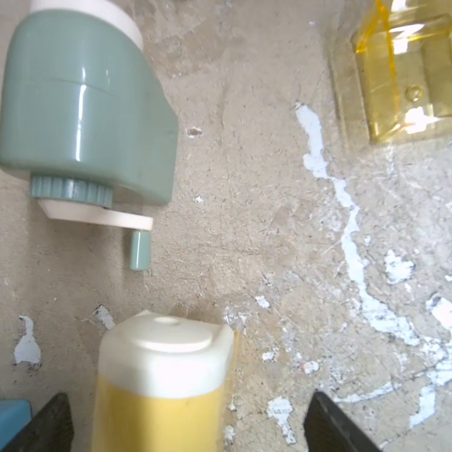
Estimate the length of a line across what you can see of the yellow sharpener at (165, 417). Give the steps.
Real size ≈ 4.4 cm
Endpoints: (94, 411), (222, 423)
Size in the image = sqrt((222 - 94)^2 + (423 - 411)^2) = 129 px
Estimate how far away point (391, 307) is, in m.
0.156
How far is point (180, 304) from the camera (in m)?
0.182
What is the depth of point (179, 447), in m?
0.095
